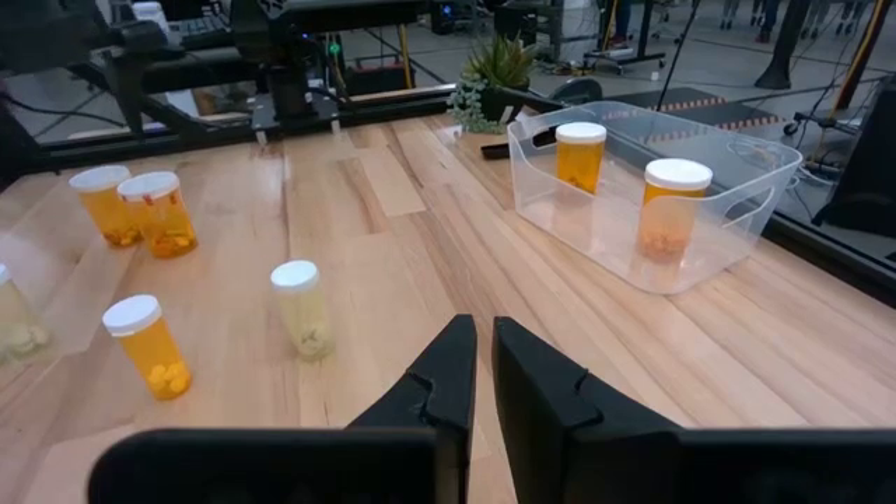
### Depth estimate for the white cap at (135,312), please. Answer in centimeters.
approximately 25cm

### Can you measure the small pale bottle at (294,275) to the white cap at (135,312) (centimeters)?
approximately 9cm

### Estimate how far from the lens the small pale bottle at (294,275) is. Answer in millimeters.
approximately 272mm

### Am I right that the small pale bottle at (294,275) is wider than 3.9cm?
no

